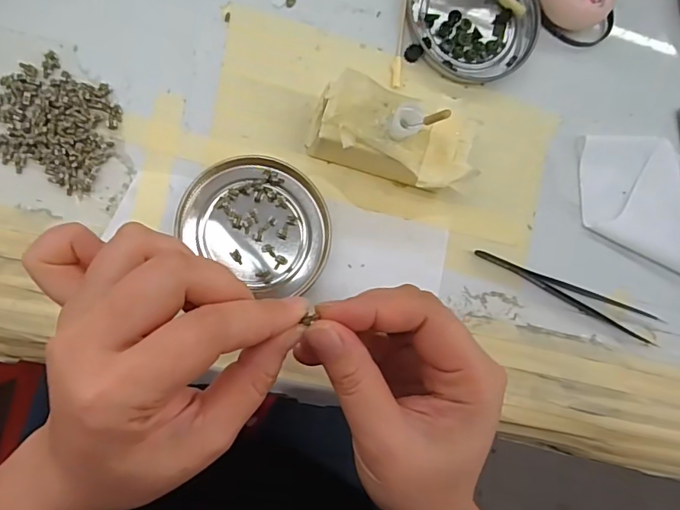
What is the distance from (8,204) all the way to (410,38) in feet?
0.77

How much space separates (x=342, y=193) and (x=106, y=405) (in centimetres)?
17.1

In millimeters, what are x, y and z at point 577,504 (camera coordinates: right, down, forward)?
(477, 504, 979)

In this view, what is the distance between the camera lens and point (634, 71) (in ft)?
1.07

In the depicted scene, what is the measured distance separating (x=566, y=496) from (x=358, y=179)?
1.00 meters

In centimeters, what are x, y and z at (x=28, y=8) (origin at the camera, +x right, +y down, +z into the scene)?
(-16.0, -12.6, 25.1)

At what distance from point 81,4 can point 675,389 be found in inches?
15.80

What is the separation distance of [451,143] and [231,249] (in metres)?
0.13

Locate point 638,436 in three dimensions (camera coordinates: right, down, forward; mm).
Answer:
(178, 109, 295)

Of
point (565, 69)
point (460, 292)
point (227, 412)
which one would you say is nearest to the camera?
point (227, 412)

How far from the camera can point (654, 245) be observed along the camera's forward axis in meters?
0.31

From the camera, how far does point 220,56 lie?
10.65 inches

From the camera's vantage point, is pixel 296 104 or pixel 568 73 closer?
pixel 296 104

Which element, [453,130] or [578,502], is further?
[578,502]

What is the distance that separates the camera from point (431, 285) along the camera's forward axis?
281mm

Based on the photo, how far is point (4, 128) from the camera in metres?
0.24

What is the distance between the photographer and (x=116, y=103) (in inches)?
10.07

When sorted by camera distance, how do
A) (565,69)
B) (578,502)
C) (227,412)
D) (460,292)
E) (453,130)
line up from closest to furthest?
1. (227,412)
2. (453,130)
3. (460,292)
4. (565,69)
5. (578,502)

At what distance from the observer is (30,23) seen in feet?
0.82

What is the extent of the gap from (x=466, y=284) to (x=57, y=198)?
22.7cm

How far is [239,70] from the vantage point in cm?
27.1

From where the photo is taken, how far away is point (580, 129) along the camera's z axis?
12.19 inches

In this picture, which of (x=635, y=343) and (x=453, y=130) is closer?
(x=453, y=130)
